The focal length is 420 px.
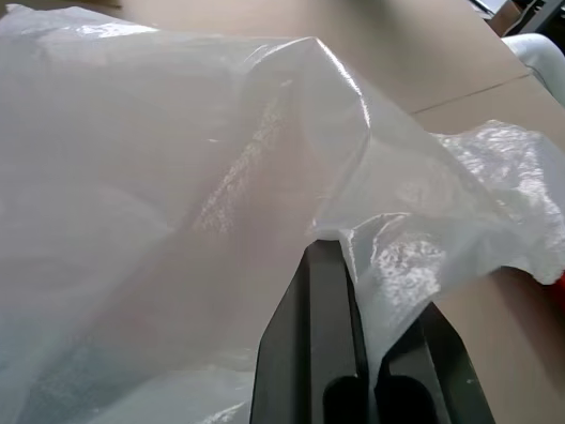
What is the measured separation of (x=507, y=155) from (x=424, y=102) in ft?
1.001

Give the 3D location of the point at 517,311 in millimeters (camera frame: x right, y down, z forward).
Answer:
(173, 73, 298)

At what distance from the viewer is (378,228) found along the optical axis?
7.7 cm

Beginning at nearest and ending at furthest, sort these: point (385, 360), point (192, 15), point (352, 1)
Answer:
point (385, 360)
point (192, 15)
point (352, 1)

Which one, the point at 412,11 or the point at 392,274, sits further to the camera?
the point at 412,11

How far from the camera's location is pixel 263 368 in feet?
0.203

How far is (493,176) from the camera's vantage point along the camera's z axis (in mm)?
103

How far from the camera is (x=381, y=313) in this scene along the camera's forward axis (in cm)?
6.4

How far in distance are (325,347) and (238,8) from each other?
0.343 metres

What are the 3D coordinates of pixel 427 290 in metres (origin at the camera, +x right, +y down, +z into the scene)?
(0.023, 0.013, 0.067)

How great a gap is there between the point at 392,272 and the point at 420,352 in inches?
0.57

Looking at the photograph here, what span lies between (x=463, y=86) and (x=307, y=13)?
0.184 m

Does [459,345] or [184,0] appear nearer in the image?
[459,345]

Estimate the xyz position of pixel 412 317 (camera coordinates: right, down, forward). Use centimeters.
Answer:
(2.0, 1.6, 6.3)

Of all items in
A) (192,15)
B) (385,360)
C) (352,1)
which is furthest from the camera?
(352,1)

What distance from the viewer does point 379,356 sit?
61 millimetres

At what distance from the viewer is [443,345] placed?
0.061 m

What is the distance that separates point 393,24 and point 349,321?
449 millimetres

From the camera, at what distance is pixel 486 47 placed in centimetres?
51.8

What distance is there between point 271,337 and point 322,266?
0.050 feet

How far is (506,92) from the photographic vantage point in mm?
475

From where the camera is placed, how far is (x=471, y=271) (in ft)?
0.243

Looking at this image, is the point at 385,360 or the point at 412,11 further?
the point at 412,11
